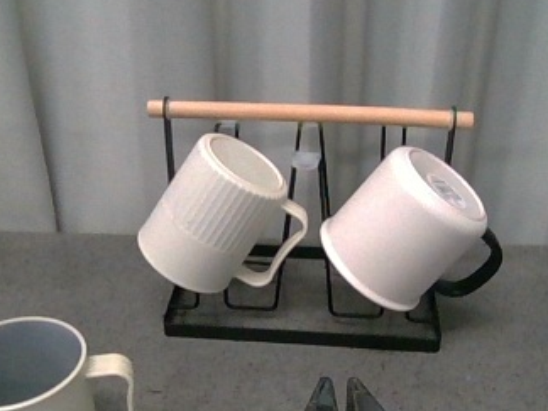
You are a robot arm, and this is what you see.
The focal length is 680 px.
the surface at (322,197) vs the surface at (70,237), which is further away
Use a full sentence. Of the surface at (322,197) and the surface at (70,237), the one with the larger depth is the surface at (70,237).
From the camera, how far is the surface at (467,21)? A rough figure will do. Use a full sentence. The surface at (467,21) has a depth from the camera of 0.61 metres.
Which has the larger distance to the camera, the surface at (158,122) or the surface at (16,224)? Use a full sentence. Given the surface at (158,122) and the surface at (16,224), the farther one from the lens is the surface at (16,224).
From where this photo was taken, how far away is the surface at (531,38)? A rough figure will do. Use a full sentence. Relative to the camera, the surface at (531,38) sits at a depth of 0.62 metres.
